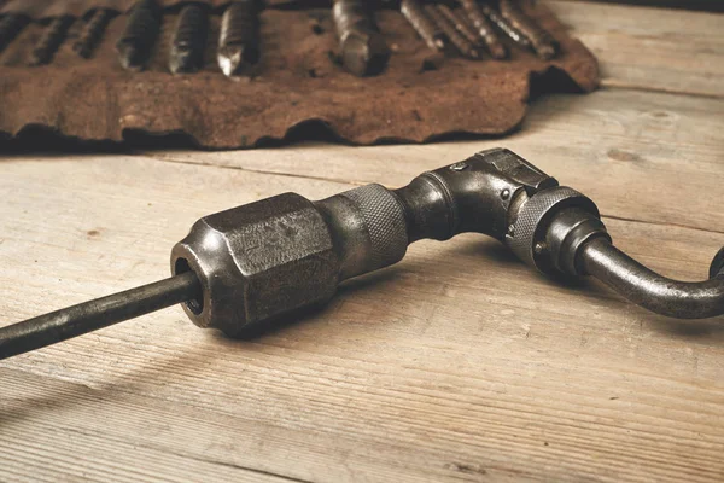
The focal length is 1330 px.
Operator: Edge to edge, how wide is the drill bit at (50, 40)?
Robot: 1.1cm
Operator: the drill bit at (50, 40) vs the drill chuck body at (360, 236), which is further away
Robot: The drill bit
